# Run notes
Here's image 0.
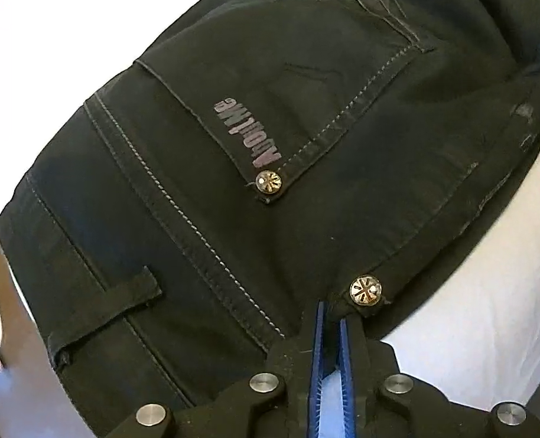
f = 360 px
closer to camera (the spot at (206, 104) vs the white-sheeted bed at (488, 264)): the white-sheeted bed at (488, 264)
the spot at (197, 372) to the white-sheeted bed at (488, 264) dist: 12.9 cm
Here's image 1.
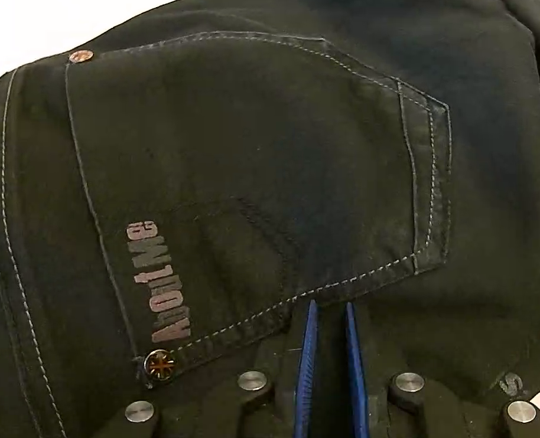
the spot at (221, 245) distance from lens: 14.1 cm
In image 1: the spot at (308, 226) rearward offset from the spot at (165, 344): 2.4 cm
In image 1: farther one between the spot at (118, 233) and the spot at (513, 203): the spot at (513, 203)
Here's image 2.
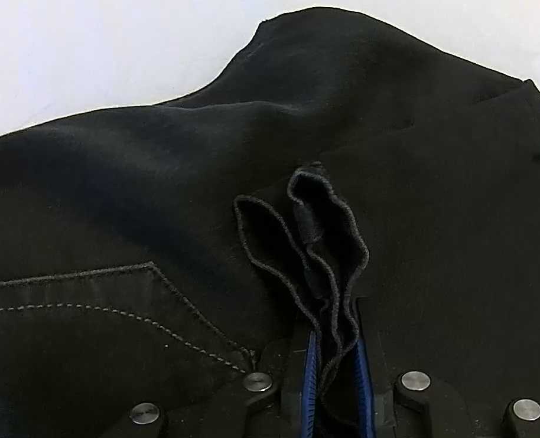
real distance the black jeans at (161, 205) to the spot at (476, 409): 10.6 cm
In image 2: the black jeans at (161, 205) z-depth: 11.5 cm
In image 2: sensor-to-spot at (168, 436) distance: 6.7 cm
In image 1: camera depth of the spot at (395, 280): 14.6 cm
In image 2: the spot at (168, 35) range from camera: 16.7 cm
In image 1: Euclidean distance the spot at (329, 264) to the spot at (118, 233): 8.4 cm
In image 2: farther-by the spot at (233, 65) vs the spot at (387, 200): 2.2 cm
